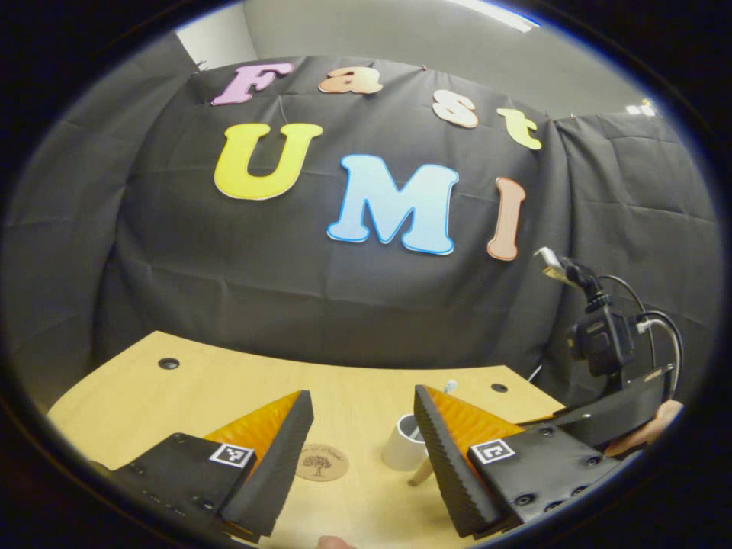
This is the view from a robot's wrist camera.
Q1. Looking at this photo, is the spot at pixel (235, 351) farther from the camera than the spot at pixel (363, 191)?
(a) No
(b) Yes
A1. (a)

Q2. Looking at this photo, is the spot at pixel (517, 232) farther from the camera than the spot at pixel (282, 201)?
(a) Yes
(b) No
A2. (a)

Q3. Looking at this photo, is the spot at pixel (283, 413) farther from the camera than the spot at pixel (456, 296)?
(a) Yes
(b) No
A3. (b)

Q4. In this picture, how far from the camera is the spot at pixel (458, 158)?
(a) 81.7 cm
(b) 165.8 cm
A4. (a)

Q5. Compute the norm of the vector from the spot at pixel (282, 201) to the spot at pixel (363, 191).
(a) 3.1 cm
(b) 6.4 cm
(c) 13.1 cm
(d) 26.9 cm
A5. (d)

Q6. The spot at pixel (235, 351) is how far from the spot at pixel (458, 158)?
(a) 227.3 cm
(b) 112.4 cm
(c) 55.6 cm
A6. (b)

